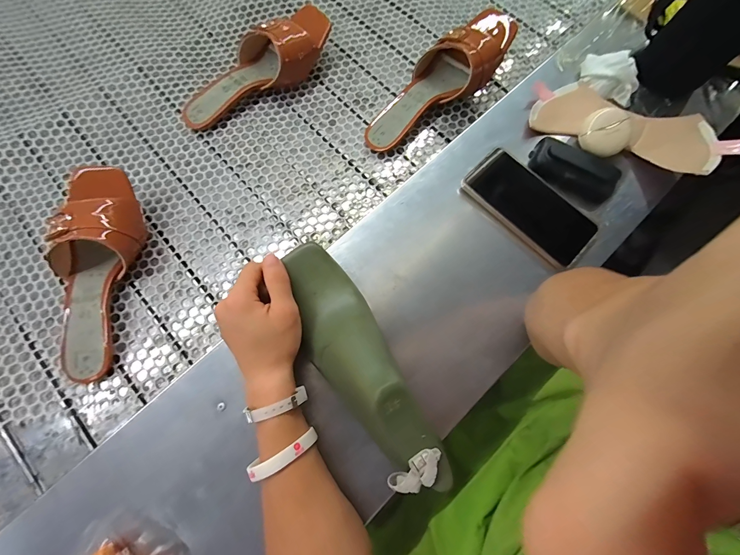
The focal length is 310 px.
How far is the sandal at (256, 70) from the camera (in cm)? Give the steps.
Opposite edges: (186, 104), (329, 33)
Actual span ~ 23.1 cm
Span in the image = sqrt((329 - 186)**2 + (104 - 33)**2) = 160 px
Distance from the camera = focal length * actual span / span in the image = 310 * 23.1 / 160 = 44.8 cm
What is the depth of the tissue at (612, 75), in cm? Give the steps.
Opposite edges: (579, 81), (638, 81)
Actual span ~ 7.8 cm
Span in the image = 638 - 579 = 59 px
Distance from the camera = focal length * actual span / span in the image = 310 * 7.8 / 59 = 41.0 cm
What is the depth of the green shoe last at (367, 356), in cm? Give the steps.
Opposite edges: (304, 243), (437, 491)
Actual span ~ 26.1 cm
Span in the image = sqrt((437 - 304)**2 + (491 - 243)**2) = 281 px
Distance from the camera = focal length * actual span / span in the image = 310 * 26.1 / 281 = 28.8 cm
